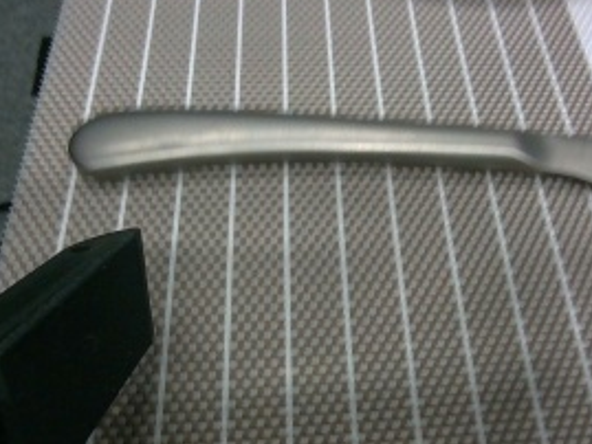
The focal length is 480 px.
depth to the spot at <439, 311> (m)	0.104
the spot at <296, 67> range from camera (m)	0.135
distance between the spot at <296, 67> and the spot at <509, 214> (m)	0.070
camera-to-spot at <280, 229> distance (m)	0.114
